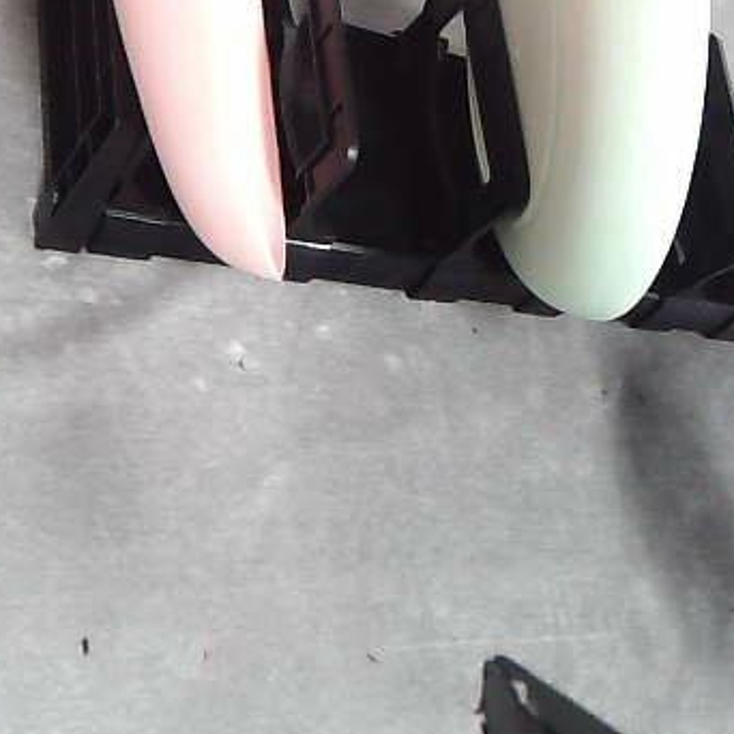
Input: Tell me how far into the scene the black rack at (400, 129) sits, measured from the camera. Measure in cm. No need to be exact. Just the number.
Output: 41
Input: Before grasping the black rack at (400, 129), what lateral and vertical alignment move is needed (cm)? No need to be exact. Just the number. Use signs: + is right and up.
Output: +7, +6
